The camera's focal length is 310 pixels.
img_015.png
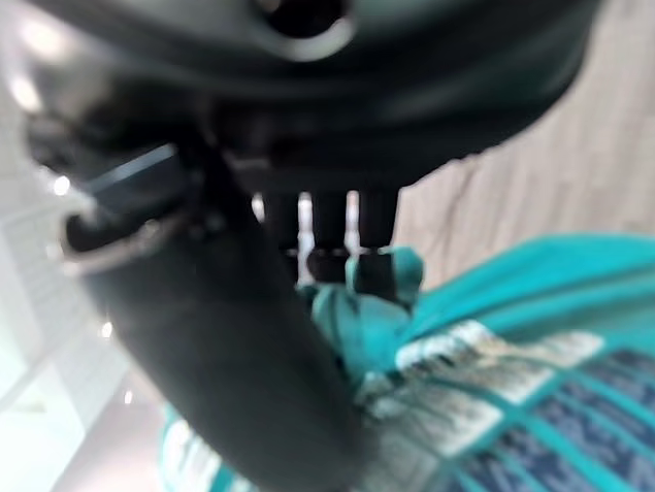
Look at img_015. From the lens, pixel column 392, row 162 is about 7.1 centimetres away.
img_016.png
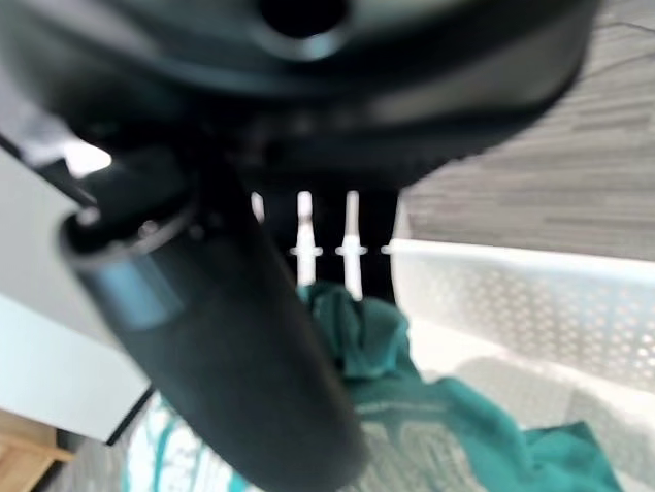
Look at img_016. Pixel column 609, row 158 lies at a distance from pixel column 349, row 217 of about 103.9 centimetres.
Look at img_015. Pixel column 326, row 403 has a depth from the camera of 6.6 centimetres.
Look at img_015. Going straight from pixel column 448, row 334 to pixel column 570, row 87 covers 7.4 centimetres.
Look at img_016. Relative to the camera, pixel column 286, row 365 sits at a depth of 6.0 centimetres.
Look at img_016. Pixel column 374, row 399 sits 8.6 centimetres from the camera.
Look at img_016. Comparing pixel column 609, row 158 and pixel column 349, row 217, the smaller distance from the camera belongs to pixel column 349, row 217.
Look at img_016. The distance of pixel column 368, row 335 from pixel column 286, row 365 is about 4.0 centimetres.
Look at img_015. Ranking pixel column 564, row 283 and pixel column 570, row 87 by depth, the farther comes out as pixel column 564, row 283.
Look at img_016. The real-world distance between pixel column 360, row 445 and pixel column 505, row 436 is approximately 4.2 centimetres.
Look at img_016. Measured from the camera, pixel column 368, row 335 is 9.5 centimetres away.
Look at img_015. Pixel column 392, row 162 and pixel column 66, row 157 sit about 6.0 centimetres from each other.
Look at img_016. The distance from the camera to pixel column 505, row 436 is 8.3 centimetres.
